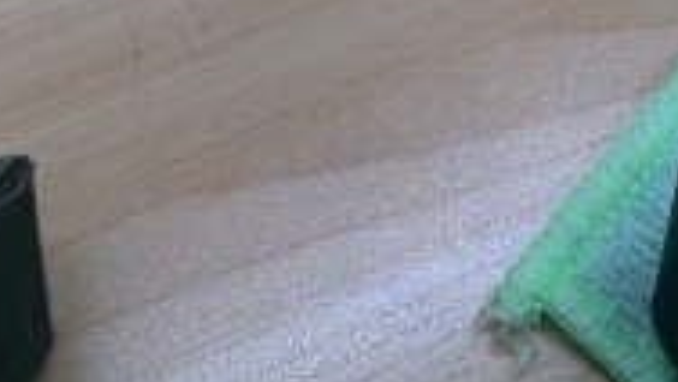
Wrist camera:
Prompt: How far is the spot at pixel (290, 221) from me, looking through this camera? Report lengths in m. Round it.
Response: 0.11 m

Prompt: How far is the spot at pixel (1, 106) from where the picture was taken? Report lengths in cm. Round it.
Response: 11 cm

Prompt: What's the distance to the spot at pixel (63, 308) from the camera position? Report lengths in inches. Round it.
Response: 4 in

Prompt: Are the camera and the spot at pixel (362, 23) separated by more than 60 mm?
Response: Yes

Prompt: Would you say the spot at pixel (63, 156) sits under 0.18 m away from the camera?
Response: Yes

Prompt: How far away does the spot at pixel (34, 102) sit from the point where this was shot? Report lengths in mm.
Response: 113 mm

